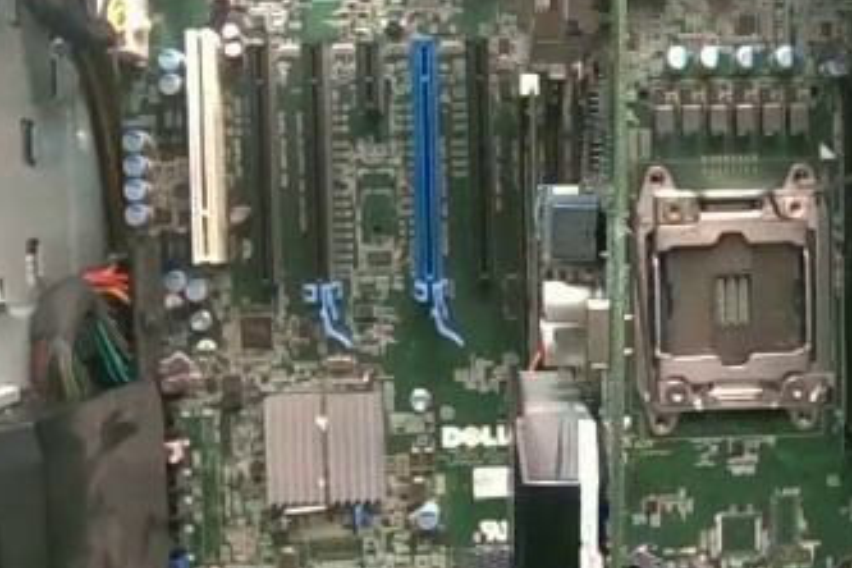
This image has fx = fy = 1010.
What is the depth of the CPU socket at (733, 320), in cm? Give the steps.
Actual span ≈ 8.4 cm
Edges: (731, 191), (735, 411)
Span in the image = √((735 - 731)² + (411 - 191)²) = 220 px
Depth = focal length · actual span / span in the image = 1010 · 8.4 / 220 = 38.6 cm
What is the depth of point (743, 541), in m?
0.394
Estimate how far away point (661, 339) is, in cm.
38.6
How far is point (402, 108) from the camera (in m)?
0.382
